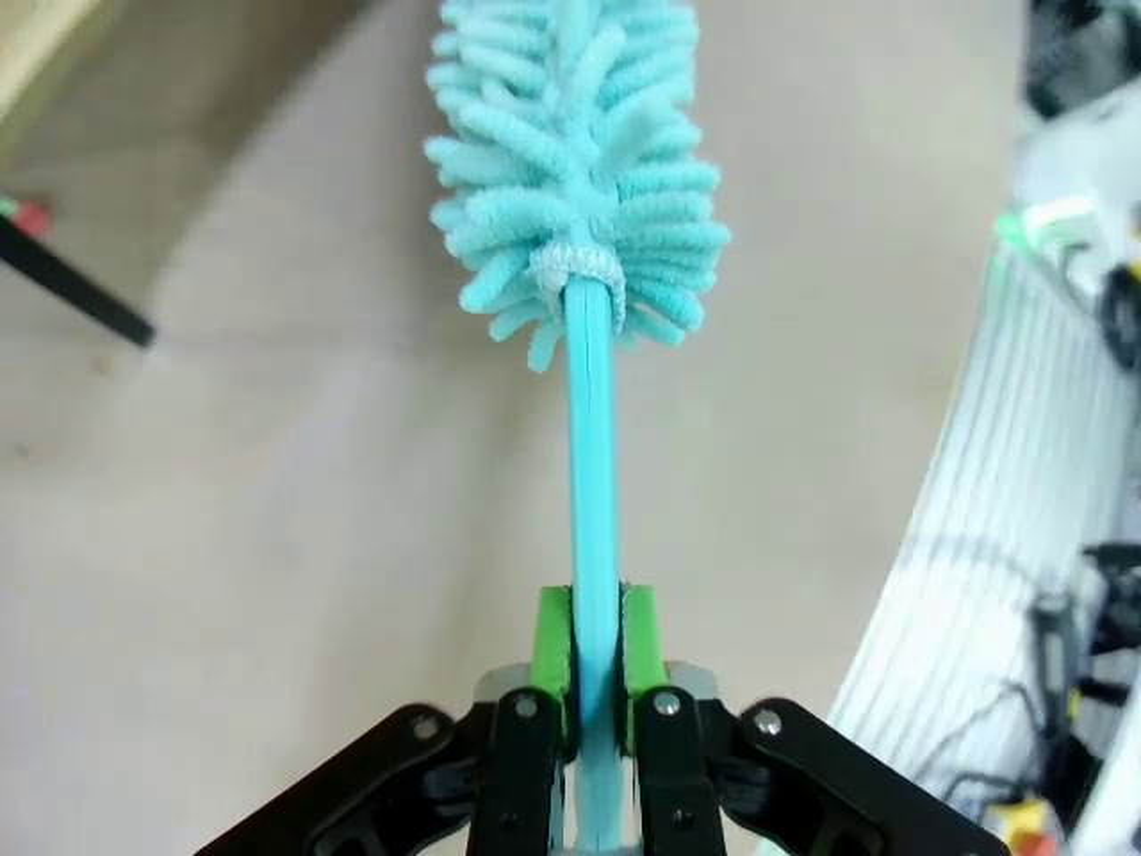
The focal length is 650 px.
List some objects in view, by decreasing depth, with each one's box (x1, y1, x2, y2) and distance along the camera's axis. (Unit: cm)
white corrugated panel: [831, 248, 1137, 794]; 56.6 cm
yellow plastic object: [982, 799, 1050, 852]; 47.5 cm
black table leg: [0, 218, 155, 348]; 22.3 cm

